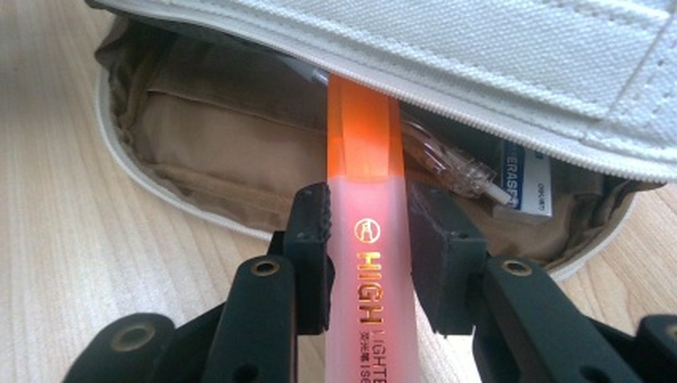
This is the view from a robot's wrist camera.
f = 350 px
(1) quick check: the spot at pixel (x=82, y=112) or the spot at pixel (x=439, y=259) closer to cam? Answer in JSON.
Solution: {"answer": "spot at pixel (x=439, y=259)"}
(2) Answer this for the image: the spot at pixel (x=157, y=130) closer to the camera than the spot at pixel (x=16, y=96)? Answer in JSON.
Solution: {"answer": true}
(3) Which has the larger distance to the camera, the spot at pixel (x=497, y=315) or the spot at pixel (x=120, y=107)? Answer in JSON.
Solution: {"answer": "spot at pixel (x=120, y=107)"}
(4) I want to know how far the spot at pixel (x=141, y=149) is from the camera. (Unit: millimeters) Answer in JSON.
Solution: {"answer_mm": 152}
